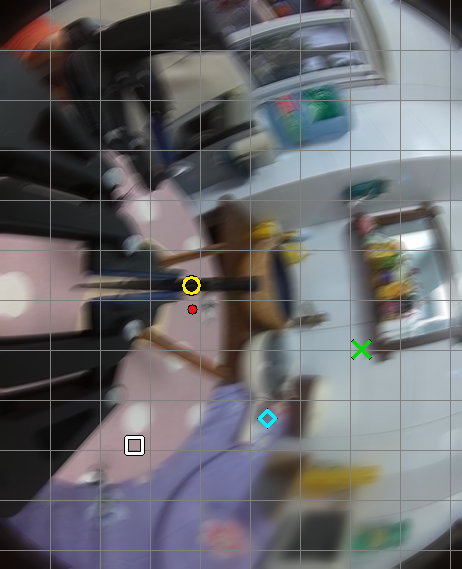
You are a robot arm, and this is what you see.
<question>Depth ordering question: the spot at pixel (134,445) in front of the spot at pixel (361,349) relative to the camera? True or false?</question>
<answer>true</answer>
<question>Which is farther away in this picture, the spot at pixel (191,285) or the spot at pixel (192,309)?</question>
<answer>spot at pixel (192,309)</answer>
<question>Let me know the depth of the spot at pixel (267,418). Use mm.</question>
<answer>667</answer>
